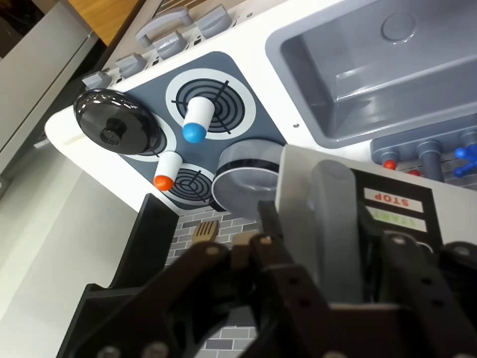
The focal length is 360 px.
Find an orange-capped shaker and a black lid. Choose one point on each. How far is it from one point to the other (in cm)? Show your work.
Orange-capped shaker: pixel (168, 168), depth ≈ 54.4 cm
Black lid: pixel (110, 124), depth ≈ 50.5 cm
Gap in the image plane ≈ 9.5 cm
Depth gap = 54.4 - 50.5 = 3.9 cm
Straight-line distance = √(gap in the image plane² + depth gap²) = √(9.5² + 3.9²) = 10.3 cm
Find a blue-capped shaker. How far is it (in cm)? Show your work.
Pixel: (199, 116)
Edge pixels: (184, 115), (210, 124)
Apparent size = √((210 - 184)² + (124 - 115)²) = 28 px
Actual size ≈ 3.3 cm
Depth = focal length × actual size / apparent size = 360 × 3.3 / 28 = 42.4 cm
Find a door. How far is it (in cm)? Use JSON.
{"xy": [475, 219], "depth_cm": 20.0}
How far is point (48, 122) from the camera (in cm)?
54.7
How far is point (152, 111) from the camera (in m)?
0.502
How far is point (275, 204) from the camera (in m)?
0.160
